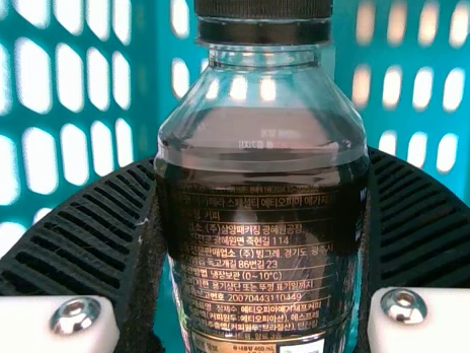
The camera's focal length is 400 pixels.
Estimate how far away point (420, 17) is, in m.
0.228
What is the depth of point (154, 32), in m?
0.236
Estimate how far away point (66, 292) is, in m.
0.080
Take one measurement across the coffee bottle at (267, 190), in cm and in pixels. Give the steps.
Real size ≈ 5.7 cm
Opposite edges: (159, 190), (368, 190)
Size in the image = 368 - 159 = 209 px
